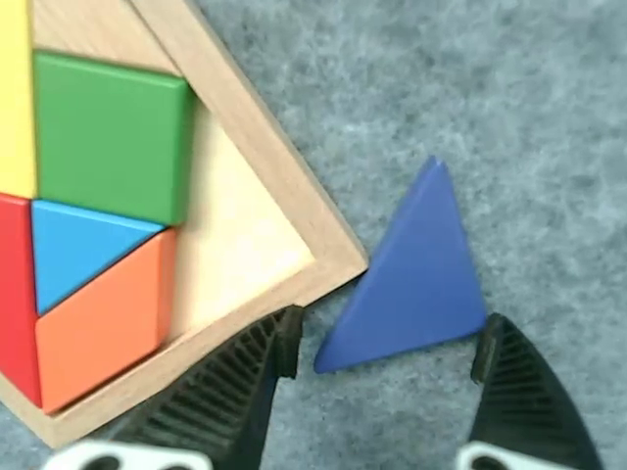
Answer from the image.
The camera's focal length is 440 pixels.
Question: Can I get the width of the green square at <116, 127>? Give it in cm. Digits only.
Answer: 3.4

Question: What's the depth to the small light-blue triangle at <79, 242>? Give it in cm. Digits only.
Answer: 10.8

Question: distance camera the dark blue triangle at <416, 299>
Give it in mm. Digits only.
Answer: 104

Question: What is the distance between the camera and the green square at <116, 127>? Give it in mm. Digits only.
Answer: 98

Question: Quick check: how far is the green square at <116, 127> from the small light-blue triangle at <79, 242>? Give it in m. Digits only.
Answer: 0.031

